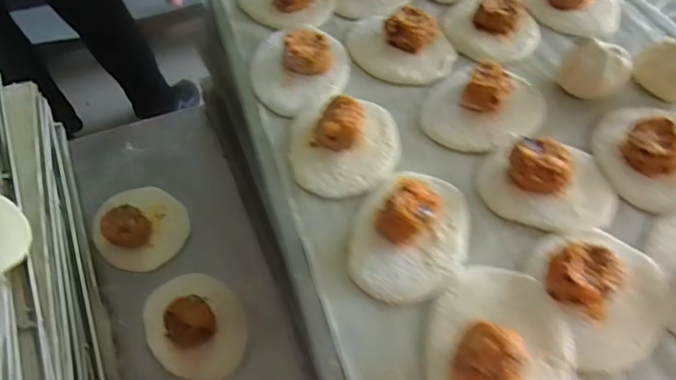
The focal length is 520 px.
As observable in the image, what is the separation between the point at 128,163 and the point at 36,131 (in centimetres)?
9.2

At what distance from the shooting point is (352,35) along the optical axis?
497 mm

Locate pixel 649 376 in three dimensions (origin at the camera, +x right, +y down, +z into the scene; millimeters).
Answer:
(188, 112, 314)

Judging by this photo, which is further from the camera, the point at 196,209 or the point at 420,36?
the point at 196,209

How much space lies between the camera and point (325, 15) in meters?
0.509

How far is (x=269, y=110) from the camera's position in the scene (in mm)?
434

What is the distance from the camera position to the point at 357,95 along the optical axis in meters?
0.453

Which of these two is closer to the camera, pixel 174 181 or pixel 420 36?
pixel 420 36

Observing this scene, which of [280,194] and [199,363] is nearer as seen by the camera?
[280,194]

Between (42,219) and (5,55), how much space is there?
0.935 m

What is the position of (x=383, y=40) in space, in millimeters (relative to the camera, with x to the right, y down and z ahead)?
(42, -139, 485)

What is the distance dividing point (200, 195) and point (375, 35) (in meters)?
0.245

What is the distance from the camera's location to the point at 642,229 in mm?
372

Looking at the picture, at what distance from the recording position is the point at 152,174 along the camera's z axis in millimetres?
559

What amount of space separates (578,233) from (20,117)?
1.630 feet

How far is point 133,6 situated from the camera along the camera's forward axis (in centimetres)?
141.0

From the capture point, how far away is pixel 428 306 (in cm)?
33.6

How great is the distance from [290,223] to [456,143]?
0.150 metres

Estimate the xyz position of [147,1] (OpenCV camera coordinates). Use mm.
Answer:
(-520, -516, 1425)

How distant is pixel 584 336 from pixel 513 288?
0.049 meters

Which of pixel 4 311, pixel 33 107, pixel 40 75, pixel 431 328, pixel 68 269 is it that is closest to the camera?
pixel 431 328

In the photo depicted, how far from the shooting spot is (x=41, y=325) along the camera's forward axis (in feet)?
1.248

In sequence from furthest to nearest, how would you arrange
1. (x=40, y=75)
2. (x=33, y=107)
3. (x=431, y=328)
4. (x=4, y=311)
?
(x=40, y=75) > (x=33, y=107) > (x=4, y=311) > (x=431, y=328)
